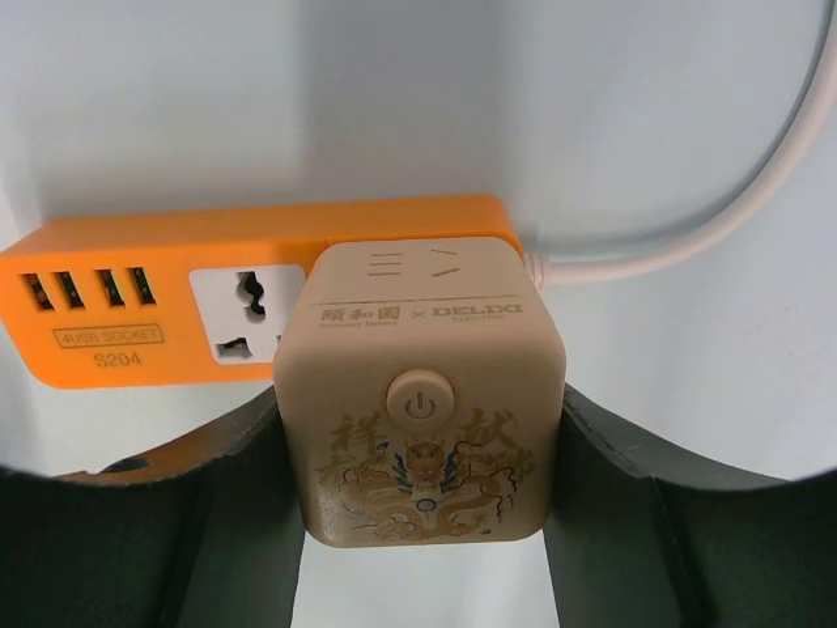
Edge to edge, the plug near <420, 363> spans 5 centimeters.
The distance between the lens and the plug near <420, 363> is 9 centimeters.
